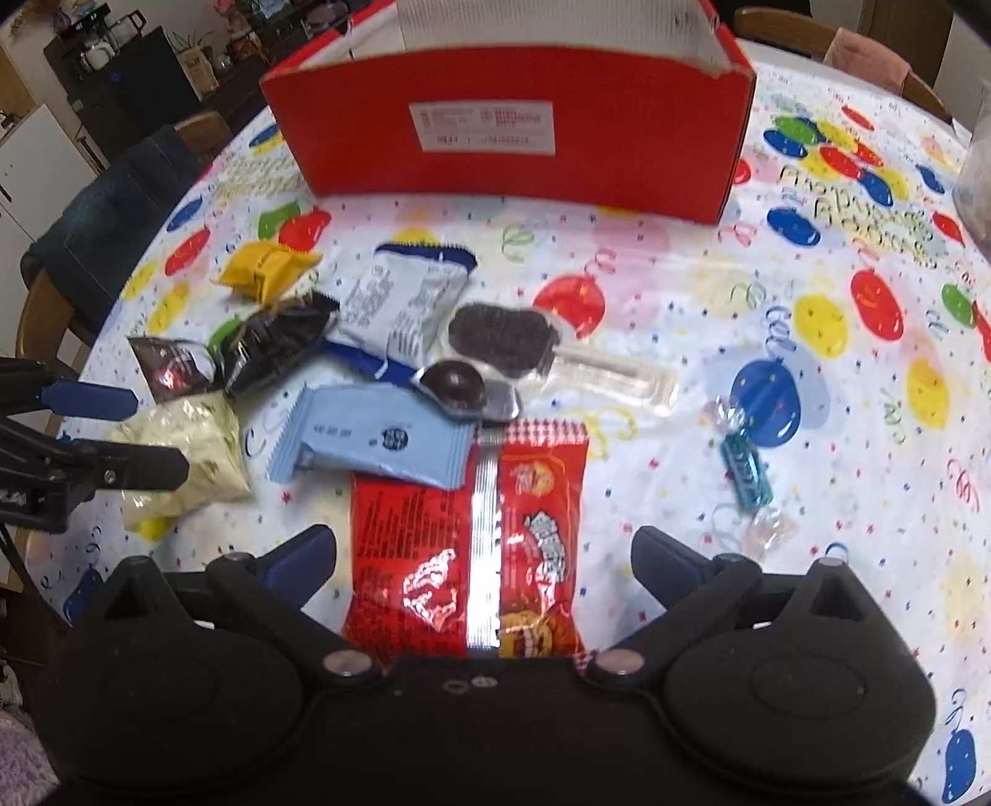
Held up as a printed transparency and seen from its reverse side, which side of the white-and-blue packet seen at (402, 304) would the teal candy seen at (744, 471) be on, left or right?
1) right
2) left
2
To have a horizontal scan of the image reach the red packet seen at (470, 552) only after the teal candy seen at (744, 471), should it begin at the left or right edge?
1) left
2) right
2
If the balloon-print cloth seen at (775, 297) were slid sideways to the farther side edge of the photo, which edge would it reach, left or right?
1) right
2) left
2
If you kept only the pixel columns with index below width / 2, would the black packet seen at (272, 349) still be visible?
1) no
2) yes
2
In standard image coordinates, is the x value of the black packet seen at (272, 349) greater than half the image width?
1) no
2) yes
1
